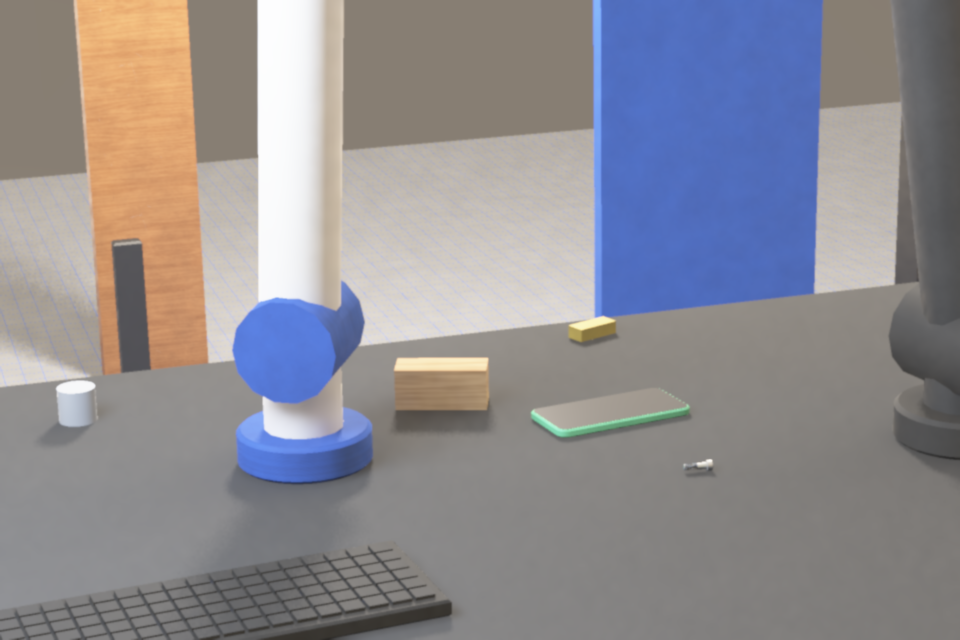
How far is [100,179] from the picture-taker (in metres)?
4.393

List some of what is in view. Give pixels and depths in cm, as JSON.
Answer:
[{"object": "phone", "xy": [609, 412], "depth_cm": 202.9}]

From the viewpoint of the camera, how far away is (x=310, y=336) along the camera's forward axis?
185.0 centimetres

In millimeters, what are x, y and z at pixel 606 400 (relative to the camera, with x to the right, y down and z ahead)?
(124, 79, 2062)

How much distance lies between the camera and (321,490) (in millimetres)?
1873

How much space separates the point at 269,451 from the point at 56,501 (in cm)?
19.2

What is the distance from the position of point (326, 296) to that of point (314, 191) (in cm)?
9.8

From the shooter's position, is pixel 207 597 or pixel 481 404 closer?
pixel 207 597

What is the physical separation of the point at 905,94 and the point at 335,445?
0.590 m

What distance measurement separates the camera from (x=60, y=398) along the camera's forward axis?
204.1cm

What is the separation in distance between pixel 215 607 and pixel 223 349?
314.0 centimetres

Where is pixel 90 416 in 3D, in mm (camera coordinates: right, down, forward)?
(-379, 94, 2049)

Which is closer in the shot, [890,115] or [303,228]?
[303,228]

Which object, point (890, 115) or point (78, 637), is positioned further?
point (890, 115)

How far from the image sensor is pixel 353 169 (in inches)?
251.56

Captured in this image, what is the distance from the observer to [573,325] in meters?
2.280

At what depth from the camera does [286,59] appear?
5.890ft

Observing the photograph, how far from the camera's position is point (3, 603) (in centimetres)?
165.8
